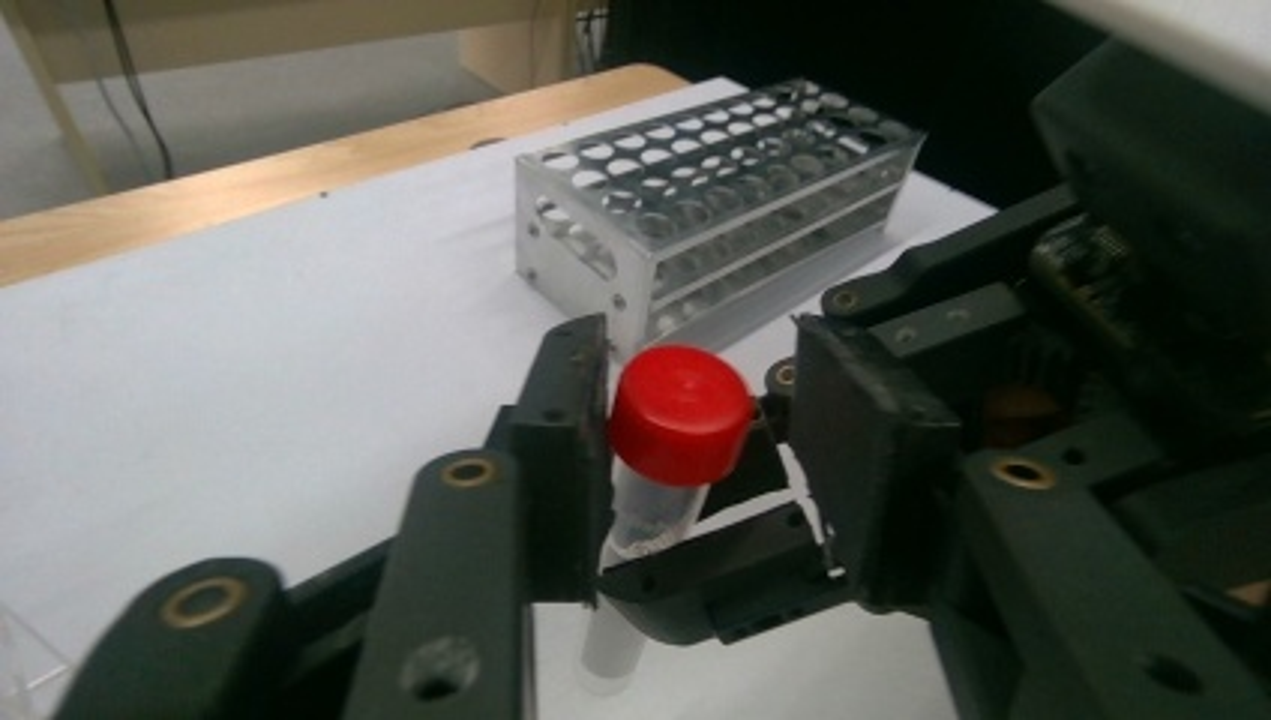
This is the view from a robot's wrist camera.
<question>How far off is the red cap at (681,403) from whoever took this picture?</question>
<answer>It's 9.6 cm away.</answer>
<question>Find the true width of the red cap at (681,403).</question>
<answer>It's about 2.0 cm across.</answer>
